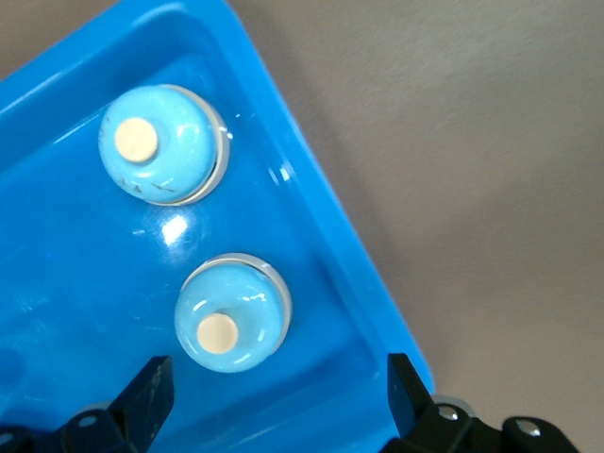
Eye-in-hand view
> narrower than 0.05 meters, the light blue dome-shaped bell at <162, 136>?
no
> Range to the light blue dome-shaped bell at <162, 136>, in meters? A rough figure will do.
0.17 meters
